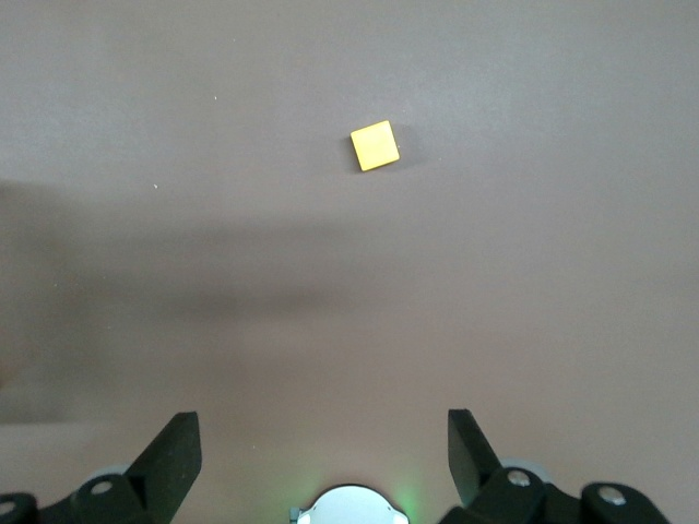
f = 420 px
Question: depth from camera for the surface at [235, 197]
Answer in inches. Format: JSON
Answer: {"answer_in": 23.5}

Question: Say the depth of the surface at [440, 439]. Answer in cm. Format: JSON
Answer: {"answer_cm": 68.0}

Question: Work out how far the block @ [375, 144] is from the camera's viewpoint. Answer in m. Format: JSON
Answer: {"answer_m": 0.535}

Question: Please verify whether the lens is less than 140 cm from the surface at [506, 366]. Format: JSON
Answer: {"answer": true}

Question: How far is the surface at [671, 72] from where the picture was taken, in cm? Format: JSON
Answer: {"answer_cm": 53.6}

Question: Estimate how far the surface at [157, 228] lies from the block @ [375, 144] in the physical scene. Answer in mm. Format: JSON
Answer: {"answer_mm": 336}

